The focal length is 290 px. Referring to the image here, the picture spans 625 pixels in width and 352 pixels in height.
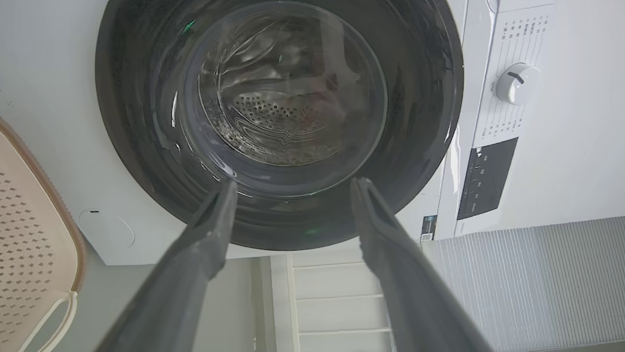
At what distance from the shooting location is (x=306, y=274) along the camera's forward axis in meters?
2.122

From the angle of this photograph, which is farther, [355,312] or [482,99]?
[355,312]

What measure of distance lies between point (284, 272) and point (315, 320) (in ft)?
1.287

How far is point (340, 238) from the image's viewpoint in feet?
1.726

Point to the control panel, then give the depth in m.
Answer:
(483,178), 0.524 m

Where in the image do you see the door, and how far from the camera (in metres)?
(279, 100), 0.471 metres

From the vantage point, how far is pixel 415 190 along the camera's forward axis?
18.47 inches

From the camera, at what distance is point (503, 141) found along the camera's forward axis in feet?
1.600

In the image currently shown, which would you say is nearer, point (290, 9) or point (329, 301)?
point (290, 9)

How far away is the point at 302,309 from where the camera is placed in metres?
2.099

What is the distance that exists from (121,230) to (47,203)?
0.599 ft

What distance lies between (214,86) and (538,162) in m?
0.581

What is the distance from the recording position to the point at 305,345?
2.082 metres

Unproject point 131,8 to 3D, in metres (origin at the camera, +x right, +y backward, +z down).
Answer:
(-0.209, -0.321, -0.194)

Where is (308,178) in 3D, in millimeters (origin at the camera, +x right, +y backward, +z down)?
(-8, -535, 4)

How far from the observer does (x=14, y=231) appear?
0.407 m

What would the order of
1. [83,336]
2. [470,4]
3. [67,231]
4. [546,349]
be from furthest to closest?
[546,349]
[83,336]
[67,231]
[470,4]

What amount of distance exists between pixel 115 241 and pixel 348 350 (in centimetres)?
191.8

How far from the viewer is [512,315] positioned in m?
1.689
